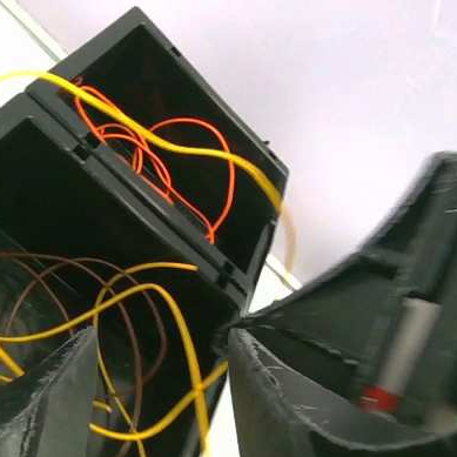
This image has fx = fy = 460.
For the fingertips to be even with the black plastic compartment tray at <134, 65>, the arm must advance 20.0cm.
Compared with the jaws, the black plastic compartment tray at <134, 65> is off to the left.
